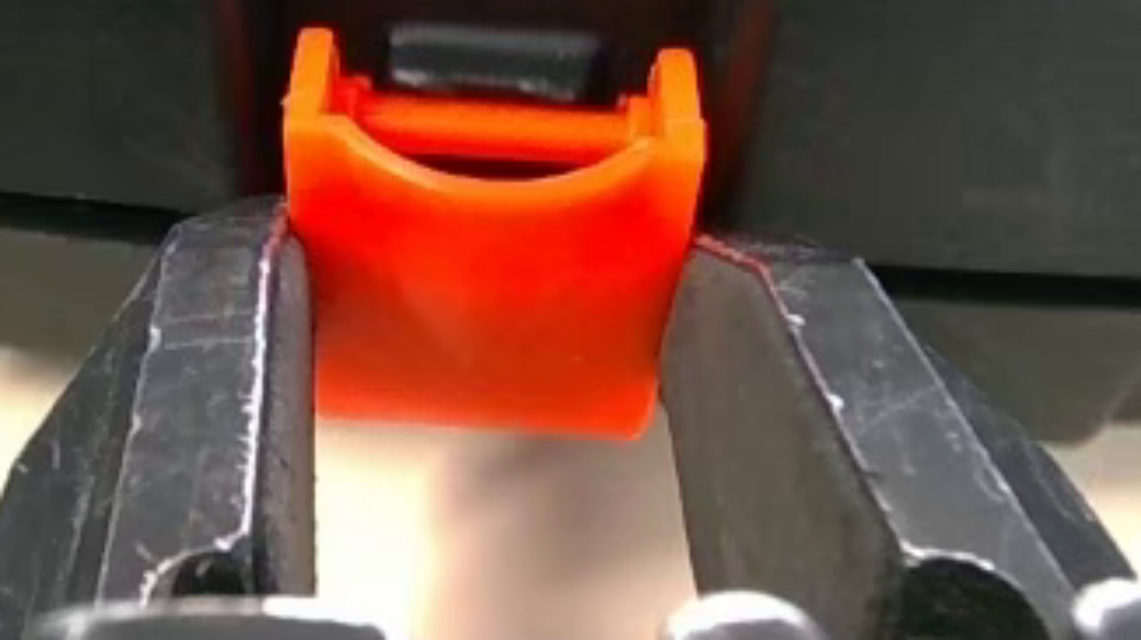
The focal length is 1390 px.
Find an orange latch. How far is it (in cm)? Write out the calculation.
Location: (484, 302)
Edge pixels: (292, 222), (687, 245)
Apparent size = √((687 - 292)² + (245 - 222)²) = 396 px
Physical size ≈ 2.9 cm
Depth = focal length × physical size / apparent size = 1390 × 2.9 / 396 = 10.2 cm
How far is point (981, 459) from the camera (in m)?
0.069
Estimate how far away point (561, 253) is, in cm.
9.9
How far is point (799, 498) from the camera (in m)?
0.074
